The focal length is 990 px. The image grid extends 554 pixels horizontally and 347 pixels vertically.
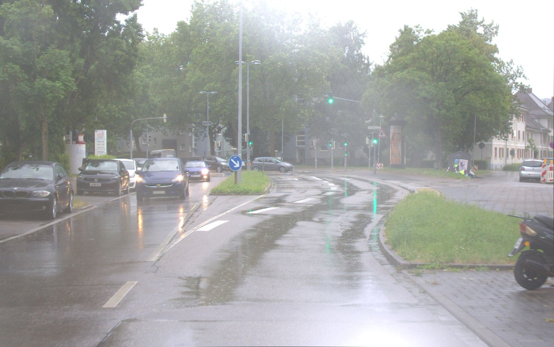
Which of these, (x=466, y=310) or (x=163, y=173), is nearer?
(x=466, y=310)

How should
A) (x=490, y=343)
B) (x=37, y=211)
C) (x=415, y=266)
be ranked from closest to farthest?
1. (x=490, y=343)
2. (x=415, y=266)
3. (x=37, y=211)

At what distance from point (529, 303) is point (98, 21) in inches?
1955

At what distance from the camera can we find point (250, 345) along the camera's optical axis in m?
8.01

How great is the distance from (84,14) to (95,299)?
1869 inches

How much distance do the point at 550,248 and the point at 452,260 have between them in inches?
96.2

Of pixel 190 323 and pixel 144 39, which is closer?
pixel 190 323

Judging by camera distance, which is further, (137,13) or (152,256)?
(137,13)

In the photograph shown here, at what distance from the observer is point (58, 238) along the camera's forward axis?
942 inches

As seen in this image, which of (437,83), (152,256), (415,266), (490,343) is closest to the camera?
(490,343)

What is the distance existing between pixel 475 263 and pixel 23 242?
44.8 feet

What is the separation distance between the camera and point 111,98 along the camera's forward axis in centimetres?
5833

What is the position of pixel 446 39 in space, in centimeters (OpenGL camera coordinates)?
(1264, 951, -7273)

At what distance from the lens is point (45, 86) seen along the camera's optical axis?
93.6 feet

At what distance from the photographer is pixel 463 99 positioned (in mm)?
69646

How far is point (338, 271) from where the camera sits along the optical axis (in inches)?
515

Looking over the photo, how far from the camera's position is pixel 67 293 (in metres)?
11.1

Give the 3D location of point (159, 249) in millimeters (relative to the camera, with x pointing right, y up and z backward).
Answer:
(-1893, -1284, -16165)

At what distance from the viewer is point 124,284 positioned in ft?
38.2

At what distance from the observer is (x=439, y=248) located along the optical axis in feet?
45.3

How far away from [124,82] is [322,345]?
53.3 m

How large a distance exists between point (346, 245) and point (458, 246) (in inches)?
116

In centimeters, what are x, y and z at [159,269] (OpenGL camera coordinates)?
(-152, -130, -1301)
